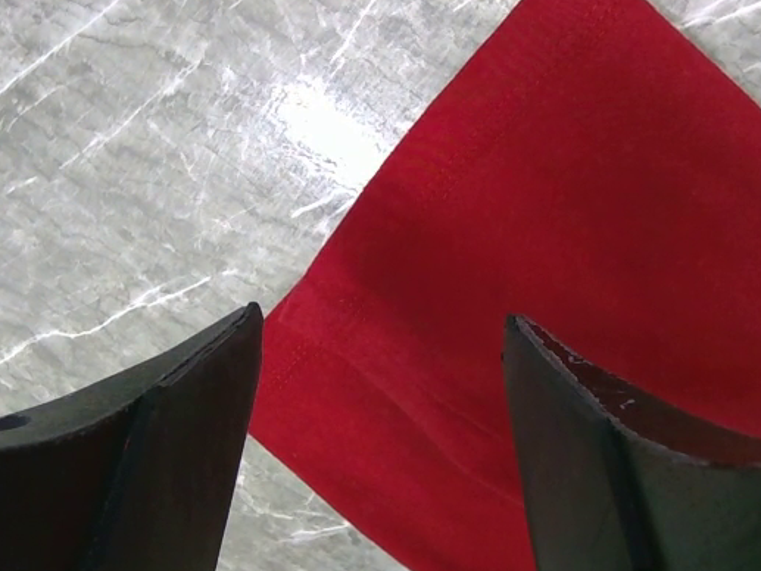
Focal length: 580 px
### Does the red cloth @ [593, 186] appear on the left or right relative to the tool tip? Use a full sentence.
In this image, the red cloth @ [593, 186] sits on the gripper's right.

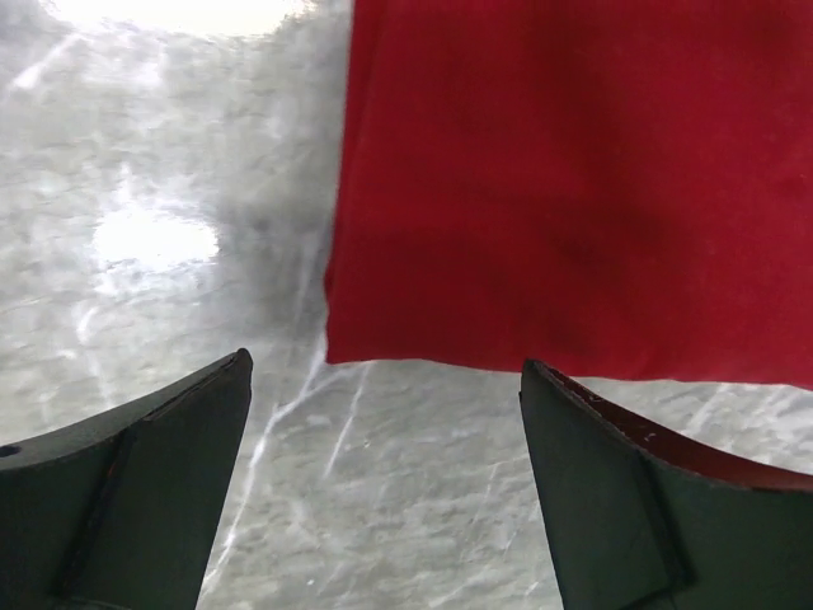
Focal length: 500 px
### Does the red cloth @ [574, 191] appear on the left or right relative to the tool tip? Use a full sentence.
In this image, the red cloth @ [574, 191] sits on the gripper's right.

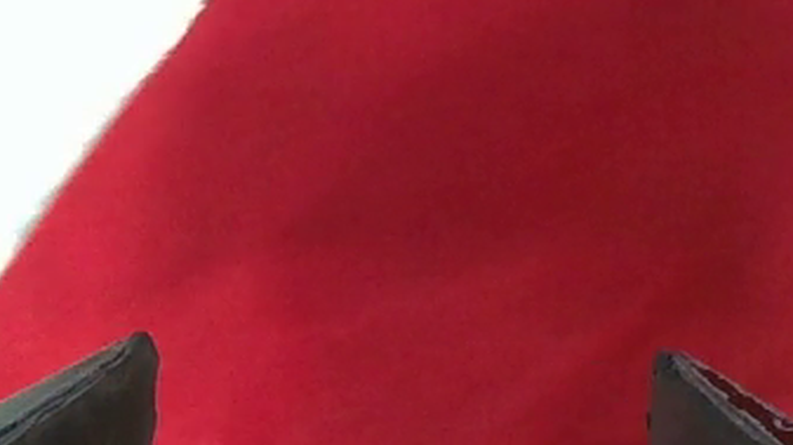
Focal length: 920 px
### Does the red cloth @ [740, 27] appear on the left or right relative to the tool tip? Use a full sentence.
In this image, the red cloth @ [740, 27] sits on the gripper's right.

